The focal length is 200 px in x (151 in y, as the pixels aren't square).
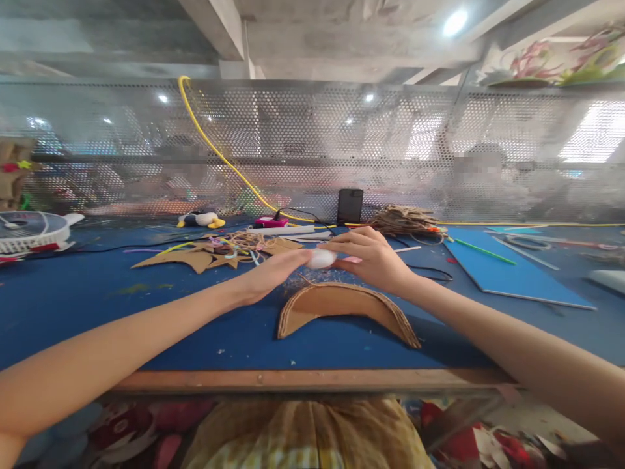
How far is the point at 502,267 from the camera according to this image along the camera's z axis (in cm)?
46.9

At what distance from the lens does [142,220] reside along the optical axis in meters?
0.679

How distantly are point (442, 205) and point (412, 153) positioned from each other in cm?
34.6

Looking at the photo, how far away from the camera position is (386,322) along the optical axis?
29.1 centimetres

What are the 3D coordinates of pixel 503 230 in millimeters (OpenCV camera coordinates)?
(640, -19, 730)

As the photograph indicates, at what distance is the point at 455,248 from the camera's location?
21.84 inches

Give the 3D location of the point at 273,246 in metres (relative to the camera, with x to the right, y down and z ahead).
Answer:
(-0.099, 0.042, 0.508)

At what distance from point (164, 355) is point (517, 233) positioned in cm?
98.2

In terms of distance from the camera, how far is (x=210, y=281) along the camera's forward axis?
0.375 m

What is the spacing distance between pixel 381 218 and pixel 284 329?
20.29 inches

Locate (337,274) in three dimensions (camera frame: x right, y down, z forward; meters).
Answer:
(0.048, 0.105, 0.411)

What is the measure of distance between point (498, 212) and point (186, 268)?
1.182 m

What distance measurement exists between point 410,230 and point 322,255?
16.07 inches

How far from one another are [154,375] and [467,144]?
0.909 meters

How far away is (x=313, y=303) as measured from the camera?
317 millimetres

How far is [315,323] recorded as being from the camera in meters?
0.284

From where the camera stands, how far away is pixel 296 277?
0.394m

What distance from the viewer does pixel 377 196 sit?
699 millimetres
